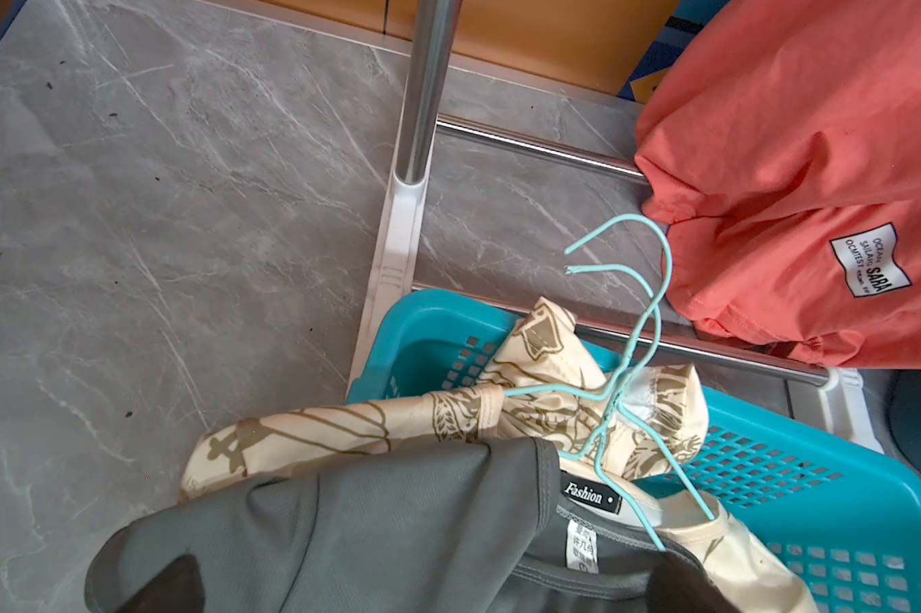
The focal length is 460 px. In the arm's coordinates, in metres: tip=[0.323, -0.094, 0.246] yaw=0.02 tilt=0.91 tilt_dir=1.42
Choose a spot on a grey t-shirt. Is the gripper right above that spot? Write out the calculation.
Grey t-shirt: at (391, 590)
Where the gripper would land: (374, 557)
Error right in the image ≈ 0.009 m
Error up in the image ≈ -0.013 m
Image right, in the arm's axes = (cos(yaw), sin(yaw)) = (cos(0.02), sin(0.02)) = (1.000, 0.020)
Image up, in the arm's axes = (-sin(yaw), cos(yaw)) = (-0.020, 1.000)
Move = error right * image right + error up * image up = 0.009 * (1.000, 0.020) + (-0.013) * (-0.020, 1.000) = (0.009, -0.013) m
New position = tip + move = (0.323, -0.094) + (0.009, -0.013) = (0.332, -0.107) m
Length of the move = sqrt(0.009^2 + (-0.013)^2) = 0.016 m
Lined up (within 0.02 m)? 0.016 < 0.02, so yes
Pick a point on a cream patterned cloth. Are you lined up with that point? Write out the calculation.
Cream patterned cloth: at (554, 356)
Where the gripper would land: (374, 557)
Error right in the image ≈ 0.092 m
Error up in the image ≈ 0.090 m
Image right, in the arm's axes = (cos(yaw), sin(yaw)) = (cos(0.02), sin(0.02)) = (1.000, 0.020)
Image up, in the arm's axes = (-sin(yaw), cos(yaw)) = (-0.020, 1.000)
Move = error right * image right + error up * image up = 0.092 * (1.000, 0.020) + 0.090 * (-0.020, 1.000) = (0.090, 0.092) m
New position = tip + move = (0.323, -0.094) + (0.090, 0.092) = (0.413, -0.002) m
Length of the move = sqrt(0.090^2 + 0.092^2) = 0.129 m
Lined up (within 0.02 m)? 0.129 >= 0.02, so no
